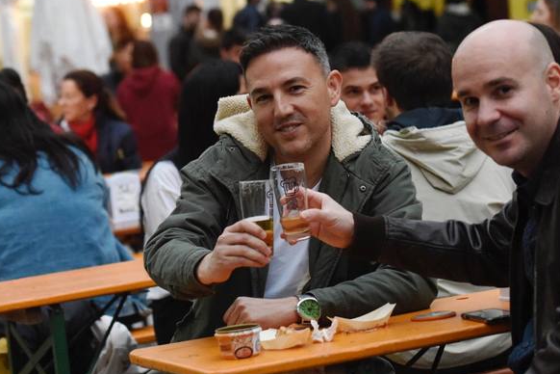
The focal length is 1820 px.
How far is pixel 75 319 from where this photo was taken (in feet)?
21.1

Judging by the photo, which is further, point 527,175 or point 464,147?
point 464,147

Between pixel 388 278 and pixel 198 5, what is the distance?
17.5 metres

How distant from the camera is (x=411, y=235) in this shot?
4416 mm

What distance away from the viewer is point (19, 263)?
6.78 meters

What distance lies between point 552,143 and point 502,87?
160 mm

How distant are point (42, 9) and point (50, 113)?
4.88 meters

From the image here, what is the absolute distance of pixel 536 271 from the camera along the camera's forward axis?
3800 mm

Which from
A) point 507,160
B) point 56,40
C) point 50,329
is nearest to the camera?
point 507,160

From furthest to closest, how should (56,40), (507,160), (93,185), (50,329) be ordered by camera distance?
(56,40), (93,185), (50,329), (507,160)

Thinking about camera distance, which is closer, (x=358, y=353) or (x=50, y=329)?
(x=358, y=353)

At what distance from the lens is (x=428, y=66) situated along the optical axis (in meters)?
6.56

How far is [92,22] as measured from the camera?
58.0 feet

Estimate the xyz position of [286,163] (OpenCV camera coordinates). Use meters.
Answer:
(0.02, -0.06, 4.83)

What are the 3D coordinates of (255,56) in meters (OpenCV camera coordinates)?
(-0.07, -0.35, 4.93)

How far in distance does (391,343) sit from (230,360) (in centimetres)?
38

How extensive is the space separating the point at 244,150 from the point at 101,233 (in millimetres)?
2024

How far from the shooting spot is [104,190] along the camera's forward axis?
715cm

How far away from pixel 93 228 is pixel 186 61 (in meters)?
9.33

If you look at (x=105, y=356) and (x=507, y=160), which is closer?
(x=507, y=160)

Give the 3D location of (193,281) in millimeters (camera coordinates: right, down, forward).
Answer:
(-220, 242, 4630)

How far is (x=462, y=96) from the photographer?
390cm

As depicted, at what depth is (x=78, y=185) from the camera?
22.7ft
